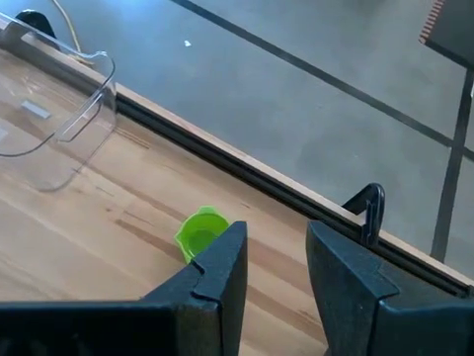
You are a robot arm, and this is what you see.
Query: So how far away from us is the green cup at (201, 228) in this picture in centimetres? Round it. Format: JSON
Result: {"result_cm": 40}
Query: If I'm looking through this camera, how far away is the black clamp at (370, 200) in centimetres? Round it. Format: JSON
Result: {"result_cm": 47}
